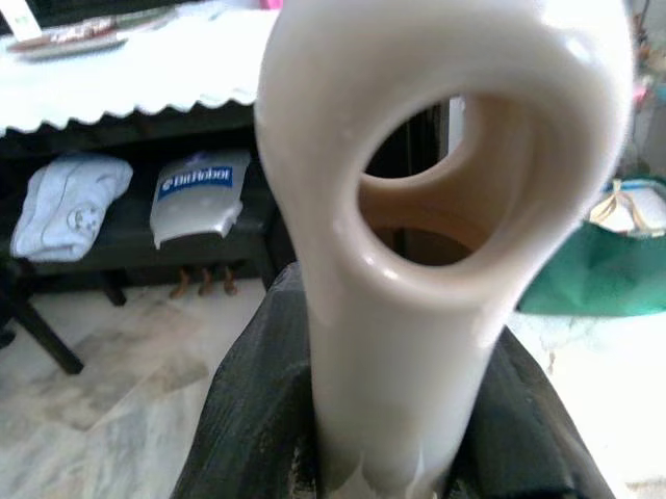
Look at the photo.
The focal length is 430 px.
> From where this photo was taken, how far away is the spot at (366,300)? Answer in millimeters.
approx. 56 millimeters
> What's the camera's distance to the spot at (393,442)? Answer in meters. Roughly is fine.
approx. 0.06 meters
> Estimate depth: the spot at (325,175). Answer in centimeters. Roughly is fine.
approx. 5 centimeters
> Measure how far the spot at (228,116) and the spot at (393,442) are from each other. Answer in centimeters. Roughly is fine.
approx. 69 centimeters
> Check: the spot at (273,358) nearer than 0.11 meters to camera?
yes
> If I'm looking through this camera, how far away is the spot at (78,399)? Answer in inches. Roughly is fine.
approx. 41 inches
